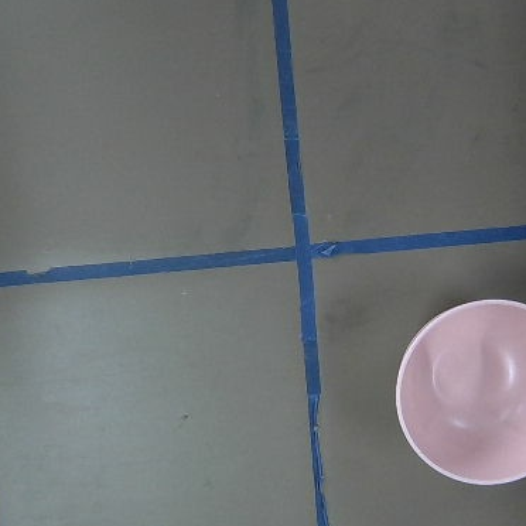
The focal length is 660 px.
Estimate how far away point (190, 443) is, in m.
0.470
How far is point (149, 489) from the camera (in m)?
0.475
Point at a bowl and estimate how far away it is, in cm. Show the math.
Pixel: (489, 389)
Endpoints: (491, 300), (491, 484)
Size in pixels = 484 - 300 = 184 px
Actual size ≈ 11.9 cm
Depth = focal length * actual size / size in pixels = 660 * 11.9 / 184 = 42.7 cm
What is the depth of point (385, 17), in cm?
43.1
